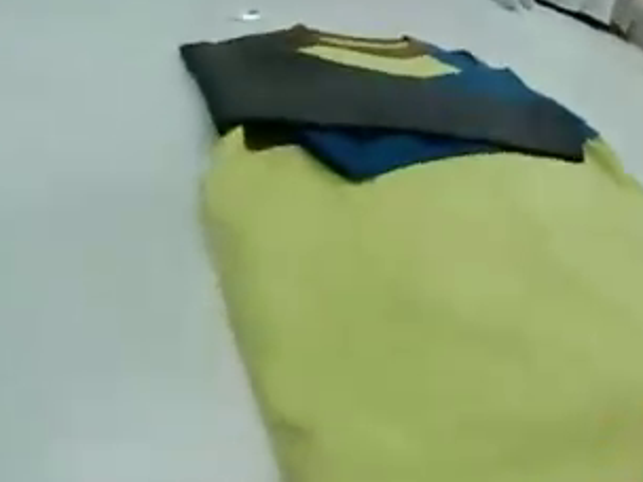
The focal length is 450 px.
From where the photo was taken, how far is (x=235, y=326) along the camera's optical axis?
6.39 inches

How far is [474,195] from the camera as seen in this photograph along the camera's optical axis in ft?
0.825

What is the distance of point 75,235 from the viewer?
0.183 meters

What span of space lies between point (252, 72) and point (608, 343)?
0.928ft

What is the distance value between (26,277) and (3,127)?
14.9 cm

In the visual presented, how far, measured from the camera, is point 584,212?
0.890 feet

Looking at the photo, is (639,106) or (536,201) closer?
(536,201)

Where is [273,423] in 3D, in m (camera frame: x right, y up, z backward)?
(-0.016, -0.059, -0.137)

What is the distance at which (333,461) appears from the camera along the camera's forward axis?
0.426 ft

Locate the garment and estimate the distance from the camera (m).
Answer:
[460,330], 0.177 m

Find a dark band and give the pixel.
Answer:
(396,96)

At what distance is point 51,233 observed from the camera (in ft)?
0.595

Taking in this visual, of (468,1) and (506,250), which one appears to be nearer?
(506,250)

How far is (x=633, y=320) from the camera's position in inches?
8.04

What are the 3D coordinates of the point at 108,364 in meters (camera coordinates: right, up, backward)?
(-0.077, -0.041, -0.143)

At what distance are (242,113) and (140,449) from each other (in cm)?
18.7

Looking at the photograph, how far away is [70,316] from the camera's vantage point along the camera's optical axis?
154mm

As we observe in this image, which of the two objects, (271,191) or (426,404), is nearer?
(426,404)

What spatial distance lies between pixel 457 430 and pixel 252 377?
7.6 centimetres
